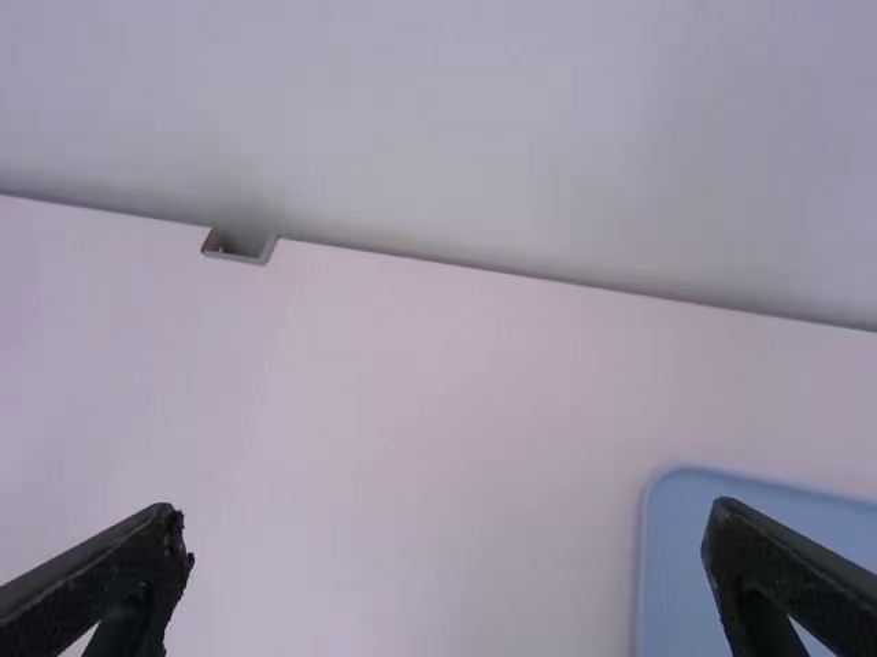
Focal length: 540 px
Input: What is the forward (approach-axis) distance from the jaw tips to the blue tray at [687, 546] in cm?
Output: Looks like 18.3 cm.
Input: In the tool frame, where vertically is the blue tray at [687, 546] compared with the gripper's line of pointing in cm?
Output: Go 20.4 cm down.
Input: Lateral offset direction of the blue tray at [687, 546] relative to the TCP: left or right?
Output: Easy: right.
